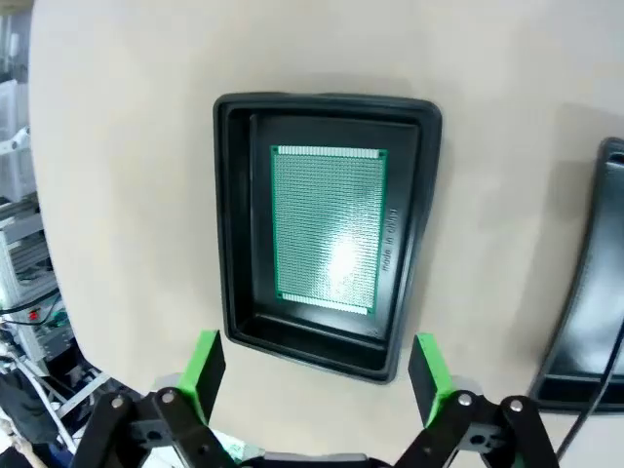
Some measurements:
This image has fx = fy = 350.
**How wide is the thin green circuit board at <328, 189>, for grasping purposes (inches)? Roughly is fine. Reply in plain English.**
The real-world width of the thin green circuit board at <328, 189> is close to 3 inches.

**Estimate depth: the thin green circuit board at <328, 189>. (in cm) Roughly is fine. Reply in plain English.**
Looking through the camera, the thin green circuit board at <328, 189> is about 23 centimetres away.

